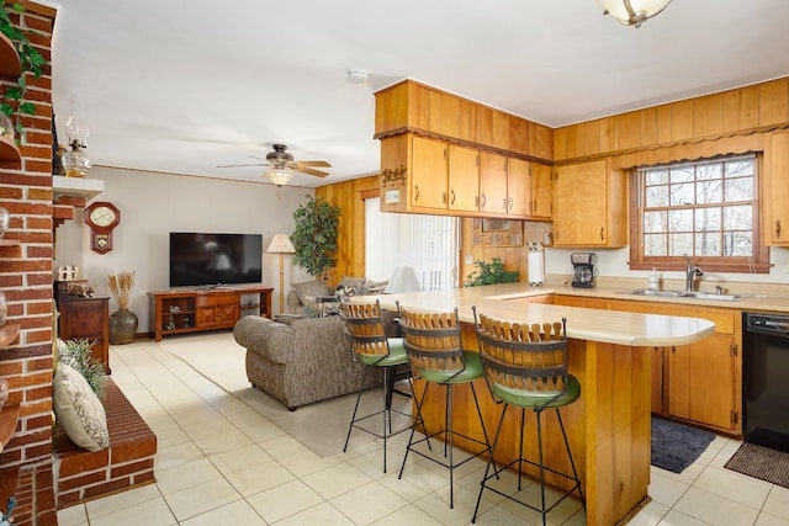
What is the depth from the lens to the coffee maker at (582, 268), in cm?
442.6
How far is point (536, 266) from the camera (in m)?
4.664
